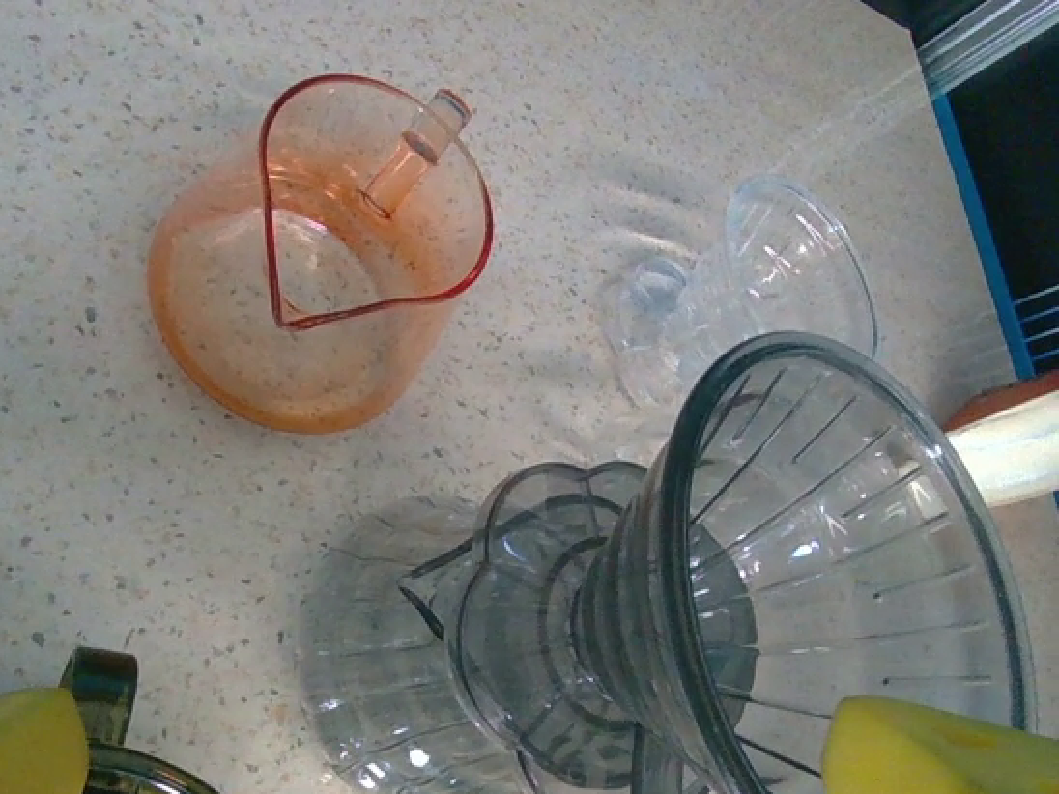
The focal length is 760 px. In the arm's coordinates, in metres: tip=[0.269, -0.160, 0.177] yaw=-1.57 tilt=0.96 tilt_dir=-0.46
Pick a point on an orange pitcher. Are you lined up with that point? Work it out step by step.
Orange pitcher: pixel (310, 267)
Going straight down, the gripper lands at: (157, 728)
Error right in the picture ≈ 0.034 m
Error up in the picture ≈ 0.173 m
Picture right, in the arm's axes = (cos(yaw), sin(yaw)) = (cos(-1.57), sin(-1.57)) = (0.001, -1.000)
Picture up, in the arm's axes = (-sin(yaw), cos(yaw)) = (1.000, 0.001)
Move = error right × picture right + error up × picture up = 0.034 × (0.001, -1.000) + 0.173 × (1.000, 0.001) = (0.173, -0.034) m
New position = tip + move = (0.269, -0.160) + (0.173, -0.034) = (0.442, -0.194) m
Distance to move = √(0.173² + (-0.034)²) = 0.176 m
Lined up (within 0.02 m)? 0.176 ≥ 0.02, so no
